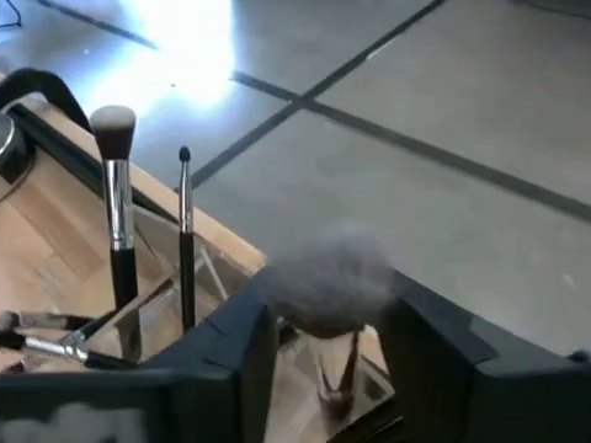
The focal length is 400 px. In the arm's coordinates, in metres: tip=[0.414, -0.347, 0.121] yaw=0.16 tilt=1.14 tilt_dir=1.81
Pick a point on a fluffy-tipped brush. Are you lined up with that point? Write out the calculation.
Fluffy-tipped brush: pixel (336, 302)
Where the gripper would land, going straight down: (354, 427)
Offset right in the image ≈ 0.002 m
Offset up in the image ≈ -0.019 m, after correcting for the viewing angle (in raw pixels, the point is above the landing spot)
Image right, in the arm's axes = (cos(yaw), sin(yaw)) = (cos(0.16), sin(0.16)) = (0.987, 0.159)
Image up, in the arm's axes = (-sin(yaw), cos(yaw)) = (-0.159, 0.987)
Move = offset right × image right + offset up × image up = 0.002 × (0.987, 0.159) + (-0.019) × (-0.159, 0.987) = (0.005, -0.018) m
Target = tip + move = (0.414, -0.347) + (0.005, -0.018) = (0.419, -0.365) m
Distance to move = √(0.005² + (-0.018)²) = 0.019 m
Lined up (within 0.02 m)? 0.019 < 0.02, so yes
